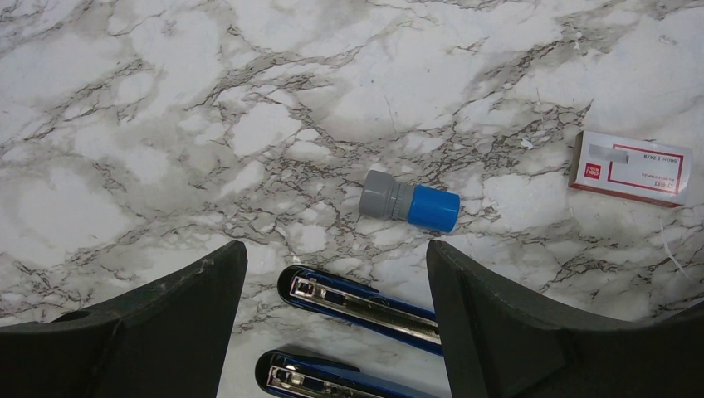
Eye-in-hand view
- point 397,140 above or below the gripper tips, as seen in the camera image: above
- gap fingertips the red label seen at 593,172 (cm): 20
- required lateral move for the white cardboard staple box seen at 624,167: right
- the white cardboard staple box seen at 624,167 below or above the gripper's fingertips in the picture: above
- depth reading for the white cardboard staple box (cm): 24
